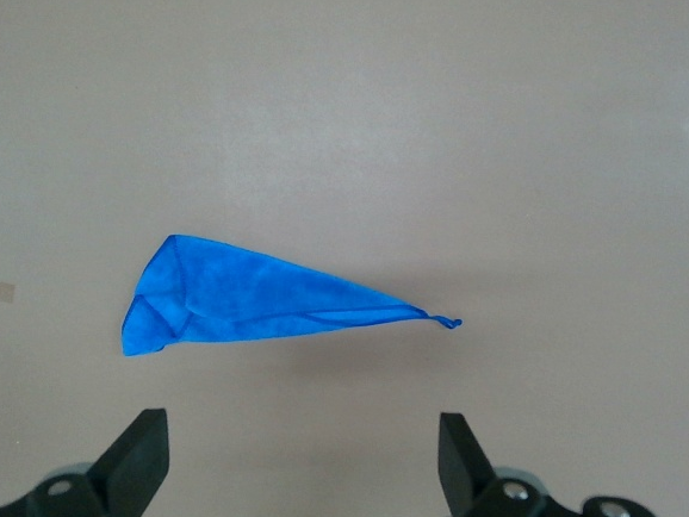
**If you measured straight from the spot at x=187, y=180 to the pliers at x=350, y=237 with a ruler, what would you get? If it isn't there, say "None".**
None

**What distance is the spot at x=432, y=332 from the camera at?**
About 0.564 m.

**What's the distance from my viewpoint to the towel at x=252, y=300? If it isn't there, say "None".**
The towel at x=252, y=300 sits about 0.548 m away.

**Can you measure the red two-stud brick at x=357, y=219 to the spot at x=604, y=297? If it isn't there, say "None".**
None

